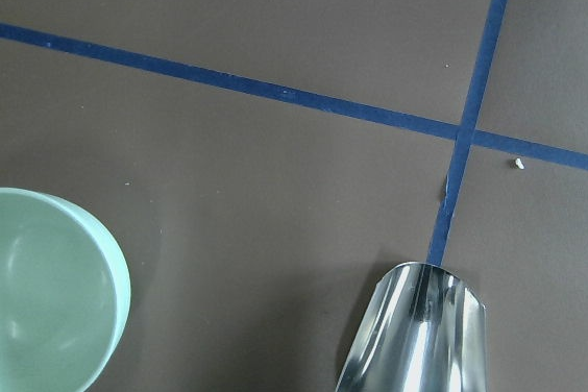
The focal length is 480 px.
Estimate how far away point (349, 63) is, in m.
0.318
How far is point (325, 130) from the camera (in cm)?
32.1
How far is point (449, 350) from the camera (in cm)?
30.1
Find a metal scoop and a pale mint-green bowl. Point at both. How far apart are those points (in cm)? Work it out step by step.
Metal scoop: at (415, 364), depth ~ 29.7 cm
Pale mint-green bowl: at (64, 268), depth ~ 32.5 cm
Gap across the image ~ 23.8 cm
Depth gap = 32.5 - 29.7 = 2.8 cm
Straight-line distance = sqrt(gap across the image**2 + depth gap**2) = sqrt(23.8**2 + 2.8**2) = 24.0 cm
